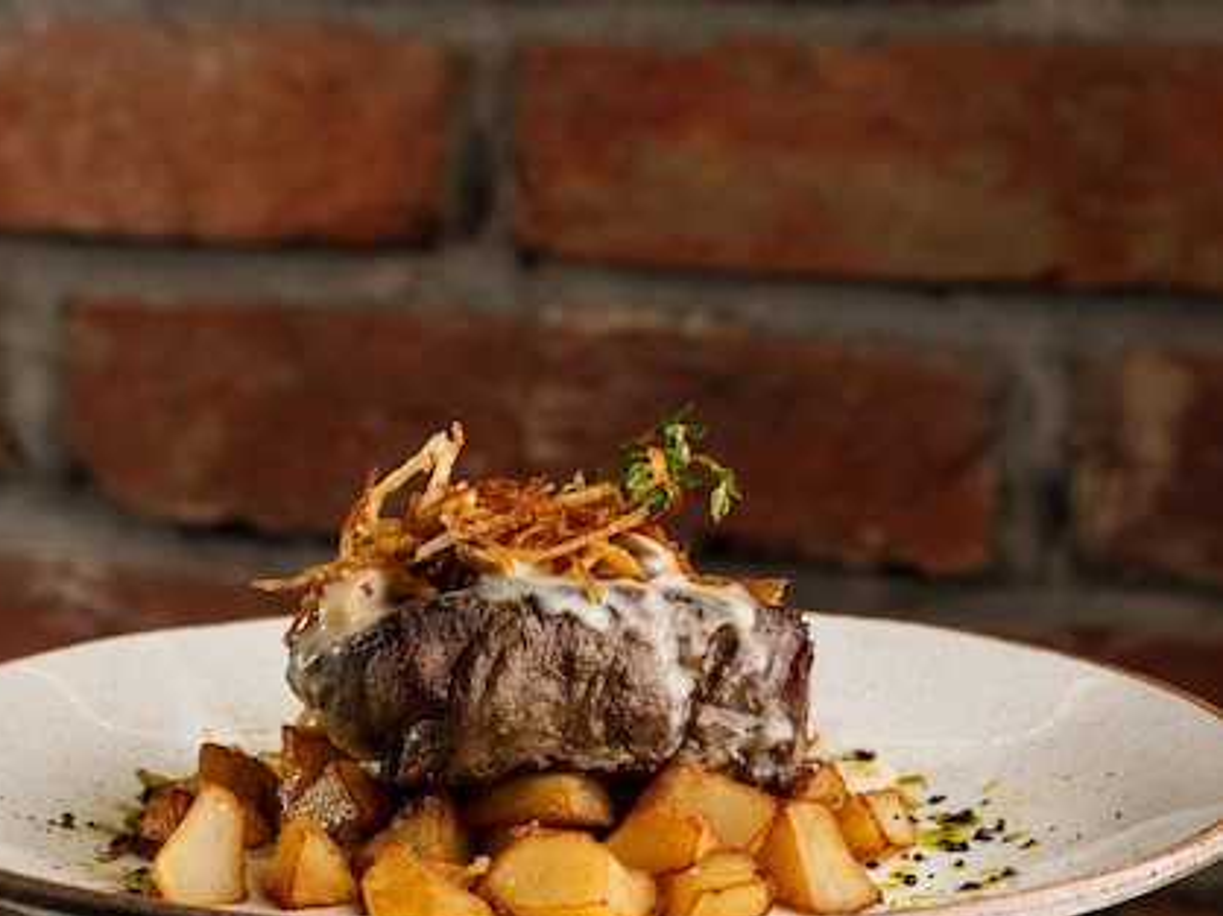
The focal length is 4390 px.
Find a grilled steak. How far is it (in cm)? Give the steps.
Location: (563, 683)
Endpoints: (294, 683), (808, 677)
Size in pixels = √((808 - 294)² + (683 - 677)²) = 514 px
Actual size ≈ 9.6 cm
Depth = focal length · actual size / size in pixels = 4390 · 9.6 / 514 = 82.0 cm
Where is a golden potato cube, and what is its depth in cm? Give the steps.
Location: (569, 882)
Endpoints: (487, 870), (656, 899)
Size in pixels = √((656 - 487)² + (899 - 870)²) = 171 px
Actual size ≈ 2.9 cm
Depth = focal length · actual size / size in pixels = 4390 · 2.9 / 171 = 74.5 cm
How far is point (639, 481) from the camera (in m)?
0.846
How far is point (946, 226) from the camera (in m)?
1.261
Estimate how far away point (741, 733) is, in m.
0.832
